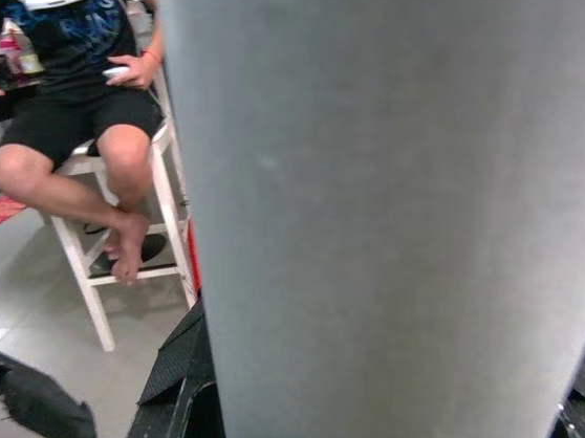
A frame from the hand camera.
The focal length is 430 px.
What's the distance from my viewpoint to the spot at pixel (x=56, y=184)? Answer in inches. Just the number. 43.9
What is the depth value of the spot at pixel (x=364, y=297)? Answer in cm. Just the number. 4.9
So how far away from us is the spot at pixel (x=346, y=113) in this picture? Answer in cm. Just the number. 4.2
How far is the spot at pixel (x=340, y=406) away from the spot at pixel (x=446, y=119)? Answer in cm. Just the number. 3.9
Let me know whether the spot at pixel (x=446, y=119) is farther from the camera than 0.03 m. Yes
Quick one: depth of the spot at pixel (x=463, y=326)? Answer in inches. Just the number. 1.9
